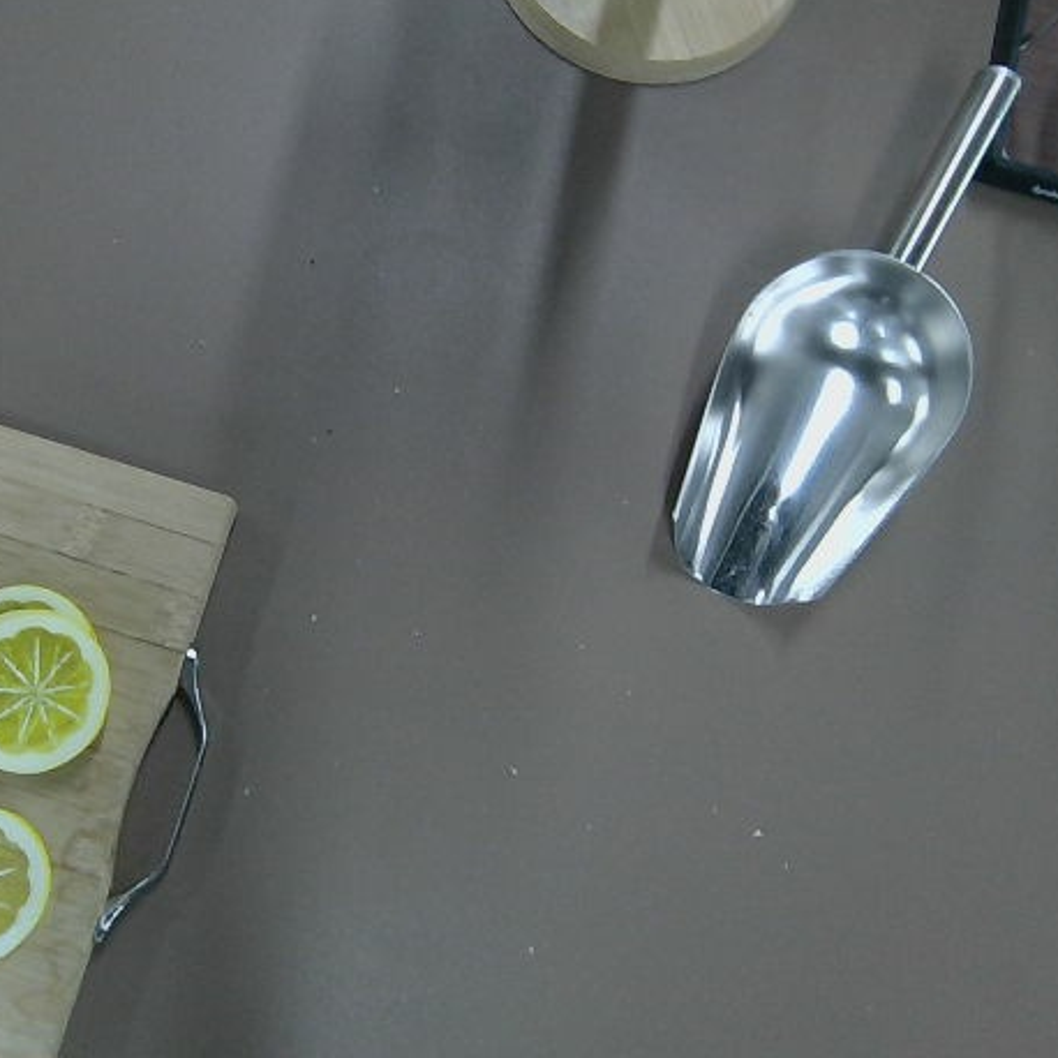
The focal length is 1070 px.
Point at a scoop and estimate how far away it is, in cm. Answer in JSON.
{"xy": [839, 393], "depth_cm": 44.3}
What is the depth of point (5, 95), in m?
0.474
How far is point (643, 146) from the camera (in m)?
0.486
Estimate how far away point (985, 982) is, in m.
0.434
